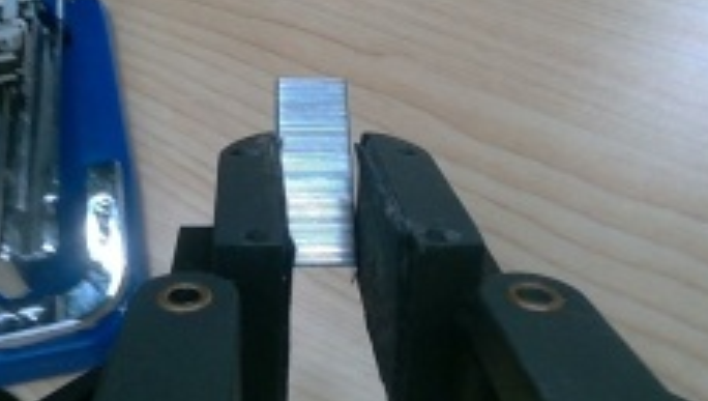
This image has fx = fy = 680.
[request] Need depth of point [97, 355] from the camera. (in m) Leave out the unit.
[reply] 0.158
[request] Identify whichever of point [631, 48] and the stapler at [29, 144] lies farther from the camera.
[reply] point [631, 48]
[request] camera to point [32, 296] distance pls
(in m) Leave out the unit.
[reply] 0.152
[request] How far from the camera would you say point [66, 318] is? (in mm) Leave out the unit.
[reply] 150
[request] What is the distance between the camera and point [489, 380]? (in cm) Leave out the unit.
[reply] 7.3
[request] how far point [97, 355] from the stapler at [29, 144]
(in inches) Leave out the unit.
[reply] 2.2
